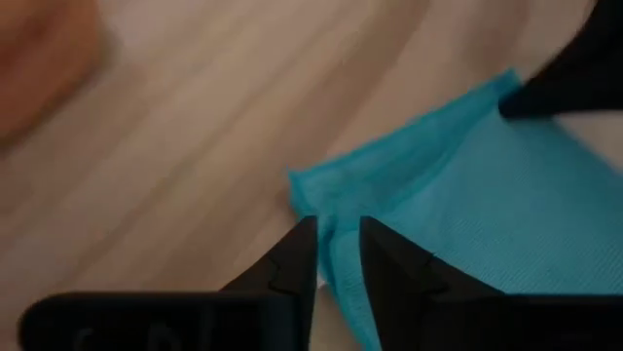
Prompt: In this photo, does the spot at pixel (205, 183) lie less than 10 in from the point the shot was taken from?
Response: Yes

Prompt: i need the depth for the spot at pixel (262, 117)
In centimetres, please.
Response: 17.1 cm

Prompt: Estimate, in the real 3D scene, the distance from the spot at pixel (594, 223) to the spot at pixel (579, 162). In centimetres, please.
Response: 4.3 cm

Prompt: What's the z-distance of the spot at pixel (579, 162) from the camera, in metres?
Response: 0.218 m

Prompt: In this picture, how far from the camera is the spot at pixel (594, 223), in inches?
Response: 8.0 in

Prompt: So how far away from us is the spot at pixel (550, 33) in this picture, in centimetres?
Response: 25.2 cm

